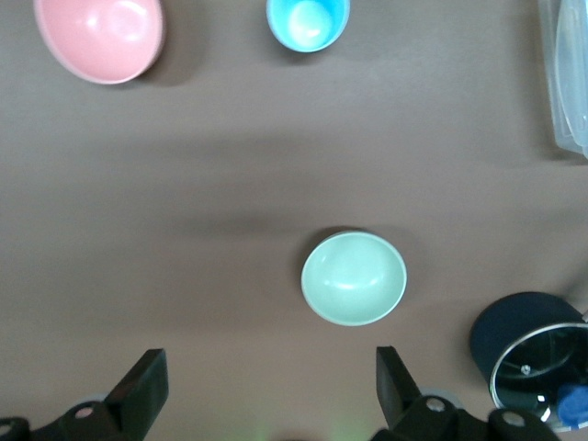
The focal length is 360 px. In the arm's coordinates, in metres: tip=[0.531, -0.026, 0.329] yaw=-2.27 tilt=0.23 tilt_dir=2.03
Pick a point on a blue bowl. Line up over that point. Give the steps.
Blue bowl: at (305, 25)
Going straight down, the gripper lands at: (308, 187)
Offset right in the image ~ -0.004 m
Offset up in the image ~ 0.194 m
Image right, in the arm's axes = (cos(yaw), sin(yaw)) = (cos(-2.27), sin(-2.27)) = (-0.644, -0.765)
Image up, in the arm's axes = (-sin(yaw), cos(yaw)) = (0.765, -0.644)
Move = offset right * image right + offset up * image up = -0.004 * (-0.644, -0.765) + 0.194 * (0.765, -0.644) = (0.151, -0.122) m
Goal = tip + move = (0.531, -0.026) + (0.151, -0.122) = (0.682, -0.148) m
Length of the move = sqrt(0.151**2 + (-0.122)**2) = 0.194 m
Lined up to begin with (within 0.02 m)? 0.194 >= 0.02, so no
